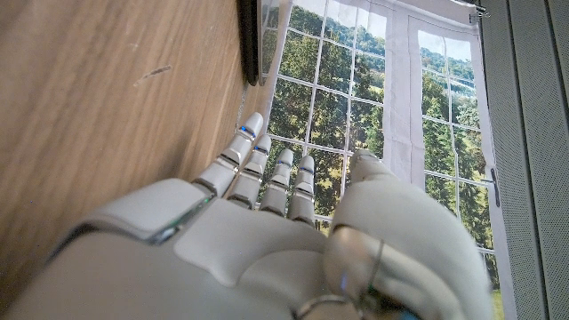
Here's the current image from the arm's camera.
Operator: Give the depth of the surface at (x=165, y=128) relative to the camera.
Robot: ~6.0 in.
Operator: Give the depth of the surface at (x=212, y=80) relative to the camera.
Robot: ~8.6 in.
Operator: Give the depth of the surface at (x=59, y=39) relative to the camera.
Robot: ~3.1 in.
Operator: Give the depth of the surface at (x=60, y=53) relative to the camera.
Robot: ~3.1 in.
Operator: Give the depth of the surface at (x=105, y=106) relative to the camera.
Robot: ~4.0 in.
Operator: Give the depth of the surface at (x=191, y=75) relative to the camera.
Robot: ~6.9 in.
